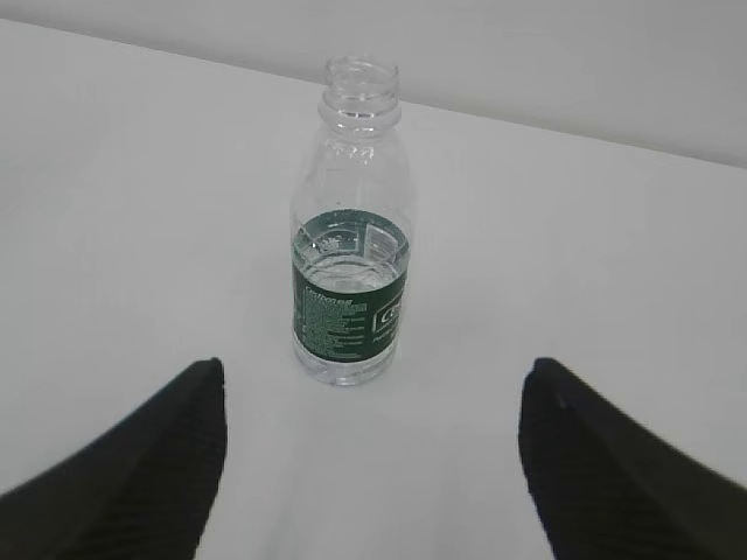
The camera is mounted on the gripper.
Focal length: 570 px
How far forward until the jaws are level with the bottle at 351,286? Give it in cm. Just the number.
13.6
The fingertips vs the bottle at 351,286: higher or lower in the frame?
lower
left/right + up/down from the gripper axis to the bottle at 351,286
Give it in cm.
left: 0.6, down: 4.8
